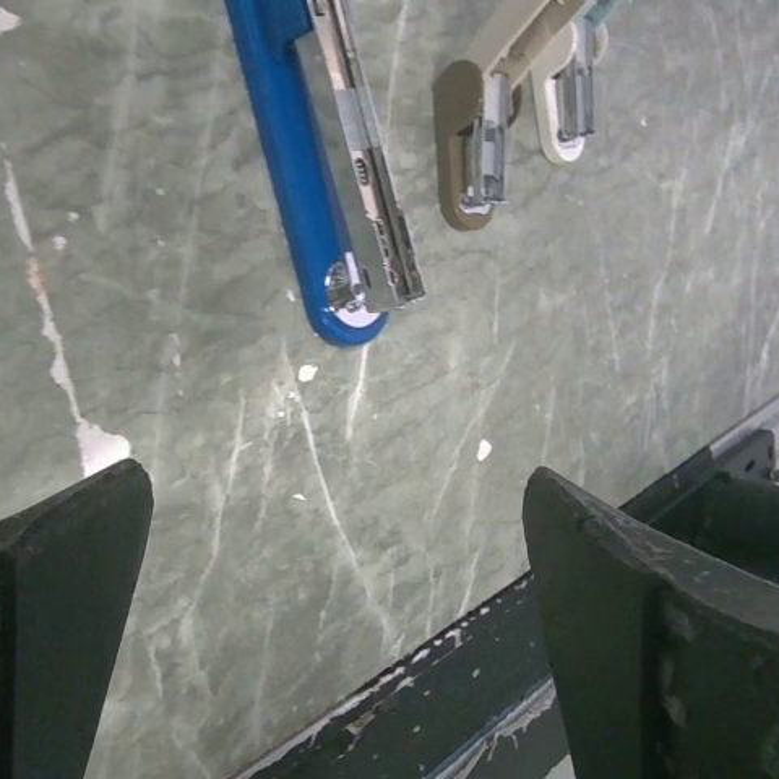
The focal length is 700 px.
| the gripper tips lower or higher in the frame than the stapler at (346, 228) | lower |
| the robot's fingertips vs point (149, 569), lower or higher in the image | higher |
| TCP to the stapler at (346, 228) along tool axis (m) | 0.12 |
